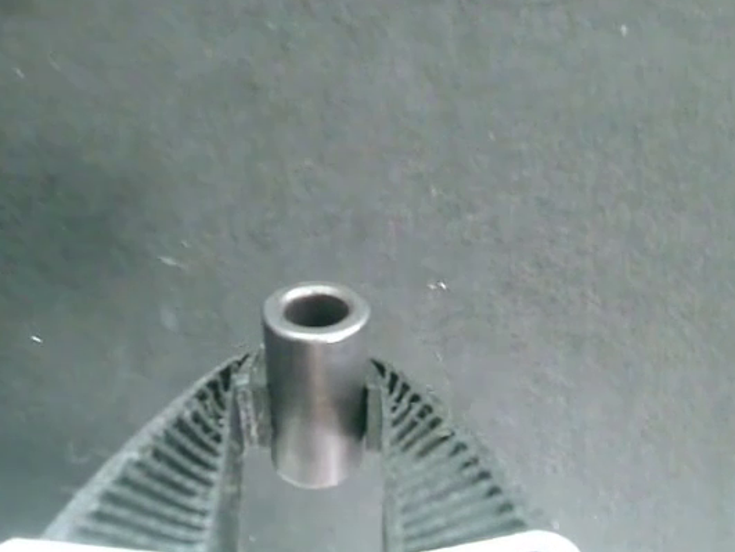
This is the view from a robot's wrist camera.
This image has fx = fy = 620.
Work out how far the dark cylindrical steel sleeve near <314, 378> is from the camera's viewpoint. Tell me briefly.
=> Maybe 11.2 cm.
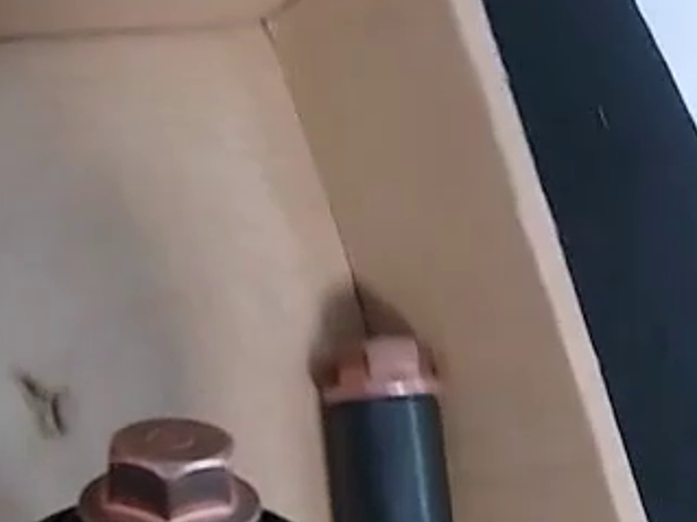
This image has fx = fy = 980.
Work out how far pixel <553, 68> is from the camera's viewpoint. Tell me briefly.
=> Maybe 23.4 cm.
